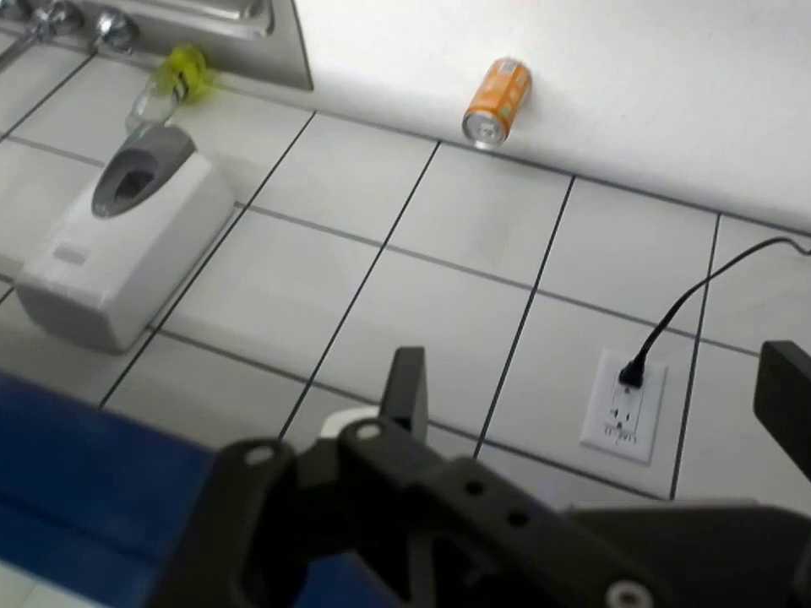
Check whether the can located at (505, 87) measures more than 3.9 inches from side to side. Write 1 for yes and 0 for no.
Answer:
0
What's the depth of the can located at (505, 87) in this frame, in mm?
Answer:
716 millimeters
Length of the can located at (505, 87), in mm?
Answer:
114 millimeters
